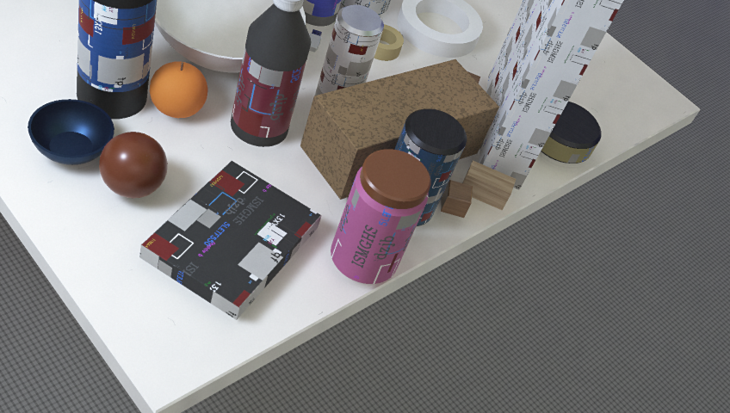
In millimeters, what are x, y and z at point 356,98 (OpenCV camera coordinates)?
(-9, -118, 1013)

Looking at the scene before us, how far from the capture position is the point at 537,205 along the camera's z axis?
1.112 m

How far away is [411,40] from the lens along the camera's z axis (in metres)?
1.233

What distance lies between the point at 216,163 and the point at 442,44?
37.4cm

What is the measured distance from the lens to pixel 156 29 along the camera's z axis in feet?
3.699

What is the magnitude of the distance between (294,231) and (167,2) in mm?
363

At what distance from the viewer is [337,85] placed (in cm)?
105.9

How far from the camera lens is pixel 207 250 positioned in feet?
2.952

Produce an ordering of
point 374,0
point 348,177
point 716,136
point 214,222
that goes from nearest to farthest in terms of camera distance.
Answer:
point 214,222 < point 348,177 < point 374,0 < point 716,136

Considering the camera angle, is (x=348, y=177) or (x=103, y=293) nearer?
(x=103, y=293)

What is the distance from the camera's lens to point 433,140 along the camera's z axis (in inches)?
36.77

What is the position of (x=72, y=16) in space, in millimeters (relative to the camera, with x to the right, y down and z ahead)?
(-348, -226, 1106)

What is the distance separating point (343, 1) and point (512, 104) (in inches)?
13.44

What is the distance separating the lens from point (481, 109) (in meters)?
1.054

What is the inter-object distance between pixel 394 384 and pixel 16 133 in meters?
0.996

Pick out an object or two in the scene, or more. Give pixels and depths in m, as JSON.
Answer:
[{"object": "block", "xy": [489, 185], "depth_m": 1.051}, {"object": "bowl", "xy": [71, 131], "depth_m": 0.981}]

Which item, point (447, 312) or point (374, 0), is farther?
point (447, 312)

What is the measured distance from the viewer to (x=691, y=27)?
2.901m
